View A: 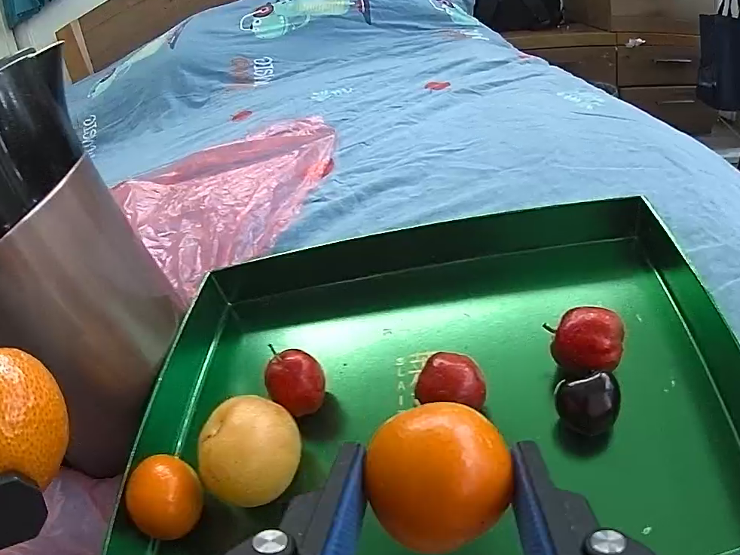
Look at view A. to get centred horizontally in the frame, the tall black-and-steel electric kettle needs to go right.
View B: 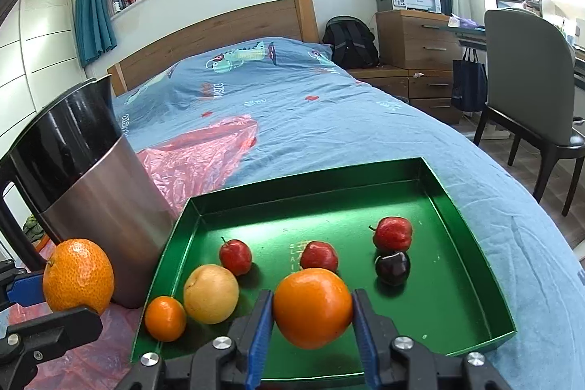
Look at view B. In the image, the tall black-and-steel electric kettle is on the left.
